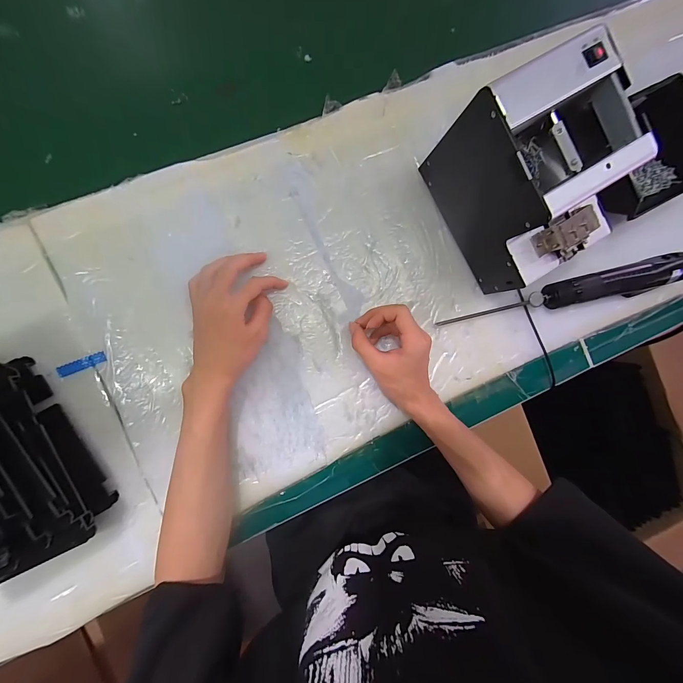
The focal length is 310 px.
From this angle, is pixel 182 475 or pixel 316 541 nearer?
pixel 182 475

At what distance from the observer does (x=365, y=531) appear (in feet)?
1.240

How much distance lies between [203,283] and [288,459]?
22.4cm

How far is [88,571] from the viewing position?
0.345 meters

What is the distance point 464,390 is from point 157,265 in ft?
1.320

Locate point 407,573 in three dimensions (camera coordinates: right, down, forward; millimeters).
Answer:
(62, 219, 297)

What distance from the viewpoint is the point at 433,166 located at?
36.1cm

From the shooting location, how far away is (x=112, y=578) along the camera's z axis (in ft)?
1.135

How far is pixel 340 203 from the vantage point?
38.2 cm

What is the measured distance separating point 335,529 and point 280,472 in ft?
0.310

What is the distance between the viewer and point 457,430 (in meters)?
0.355

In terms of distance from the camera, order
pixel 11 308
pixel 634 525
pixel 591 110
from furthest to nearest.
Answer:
pixel 634 525, pixel 11 308, pixel 591 110

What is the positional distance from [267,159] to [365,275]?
0.586ft

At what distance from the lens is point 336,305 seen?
0.385 meters

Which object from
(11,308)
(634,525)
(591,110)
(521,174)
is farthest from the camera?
(634,525)

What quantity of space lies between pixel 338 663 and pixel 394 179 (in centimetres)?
47.2

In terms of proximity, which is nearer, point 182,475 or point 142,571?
point 182,475

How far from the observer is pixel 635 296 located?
16.67 inches

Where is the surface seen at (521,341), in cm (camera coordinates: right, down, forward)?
(23.9, 0.0, 41.6)

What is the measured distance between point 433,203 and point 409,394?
0.242 m

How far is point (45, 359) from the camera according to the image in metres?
0.340

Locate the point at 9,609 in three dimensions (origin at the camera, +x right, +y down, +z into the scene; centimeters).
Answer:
(-35.4, 28.6, 33.5)

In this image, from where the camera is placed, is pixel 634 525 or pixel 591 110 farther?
pixel 634 525
